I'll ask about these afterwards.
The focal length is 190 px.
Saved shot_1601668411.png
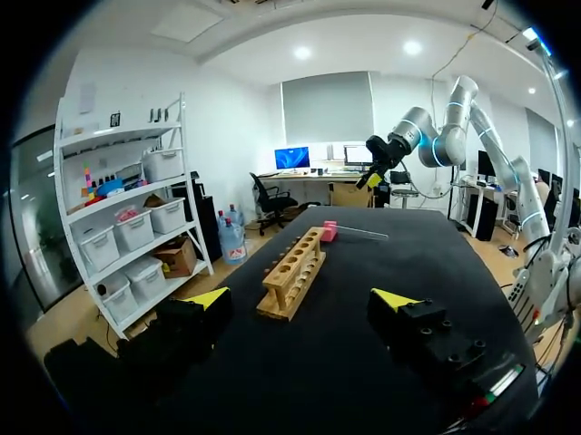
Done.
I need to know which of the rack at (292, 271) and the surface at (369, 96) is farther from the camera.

the surface at (369, 96)

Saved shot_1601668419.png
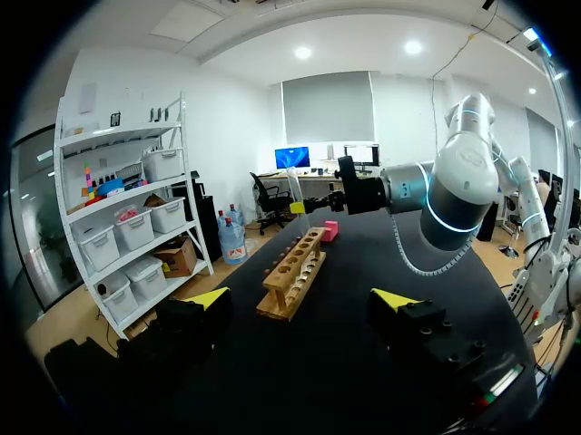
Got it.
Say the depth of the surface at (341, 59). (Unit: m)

1.78 metres

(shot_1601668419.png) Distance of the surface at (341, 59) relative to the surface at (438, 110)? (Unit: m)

1.56 metres

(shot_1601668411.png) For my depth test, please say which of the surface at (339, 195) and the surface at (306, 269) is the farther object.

the surface at (339, 195)

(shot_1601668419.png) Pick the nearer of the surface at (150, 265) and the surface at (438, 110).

the surface at (150, 265)

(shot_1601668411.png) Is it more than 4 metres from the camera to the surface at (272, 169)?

no

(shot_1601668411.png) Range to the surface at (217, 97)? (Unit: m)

2.01 metres

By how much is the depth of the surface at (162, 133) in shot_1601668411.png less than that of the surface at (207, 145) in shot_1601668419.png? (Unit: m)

0.77 metres

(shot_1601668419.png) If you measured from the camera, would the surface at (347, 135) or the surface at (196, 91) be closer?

the surface at (196, 91)

